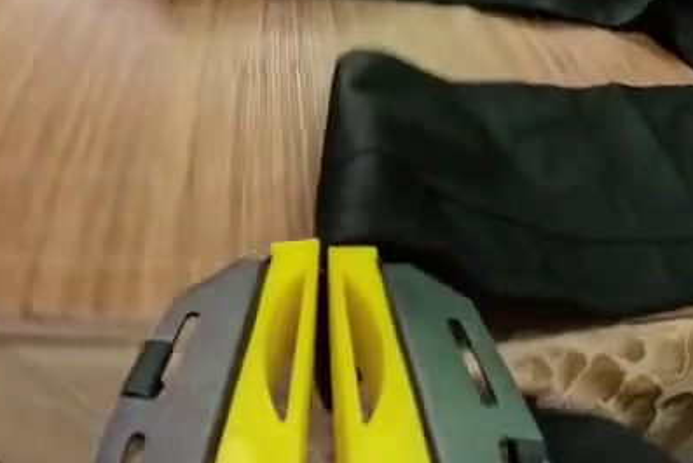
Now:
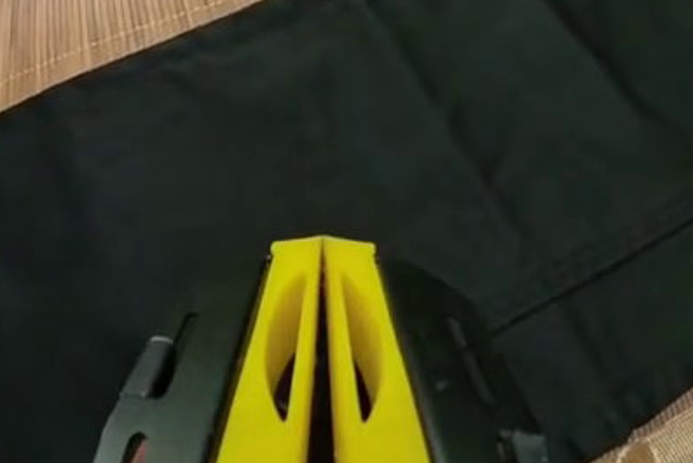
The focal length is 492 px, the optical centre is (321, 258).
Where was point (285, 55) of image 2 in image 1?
[529, 112]
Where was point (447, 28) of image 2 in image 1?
[603, 129]
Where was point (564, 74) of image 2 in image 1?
[655, 166]
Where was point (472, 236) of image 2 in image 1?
[616, 212]
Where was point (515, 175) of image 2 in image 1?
[634, 196]
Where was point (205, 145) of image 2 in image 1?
[491, 134]
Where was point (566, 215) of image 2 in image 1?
[656, 219]
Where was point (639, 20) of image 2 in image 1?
out of view
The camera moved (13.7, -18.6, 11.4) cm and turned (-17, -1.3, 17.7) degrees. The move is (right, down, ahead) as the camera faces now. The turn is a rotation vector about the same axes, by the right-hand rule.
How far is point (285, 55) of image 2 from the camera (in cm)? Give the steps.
In image 1: (529, 112)
Lens distortion: too large to triangulate
Estimated depth ≈ 20.8 cm
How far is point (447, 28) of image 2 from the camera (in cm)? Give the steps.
In image 1: (603, 129)
Lens distortion: too large to triangulate
Estimated depth ≈ 20.9 cm
